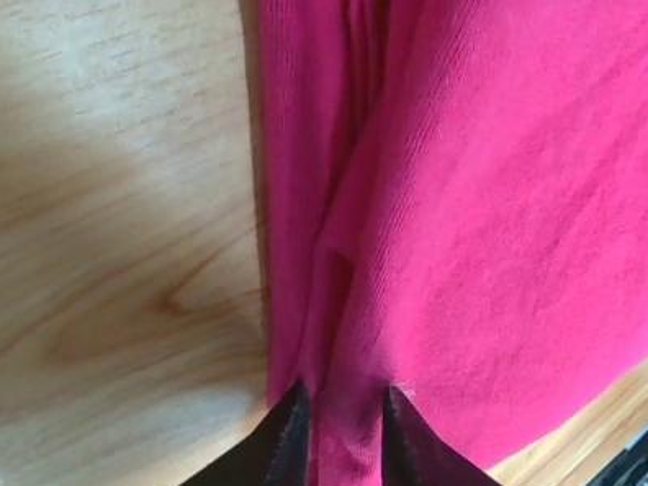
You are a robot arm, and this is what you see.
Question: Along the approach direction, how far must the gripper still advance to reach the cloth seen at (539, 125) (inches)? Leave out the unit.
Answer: 1.8

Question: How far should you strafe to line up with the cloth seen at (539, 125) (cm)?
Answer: right 4.4

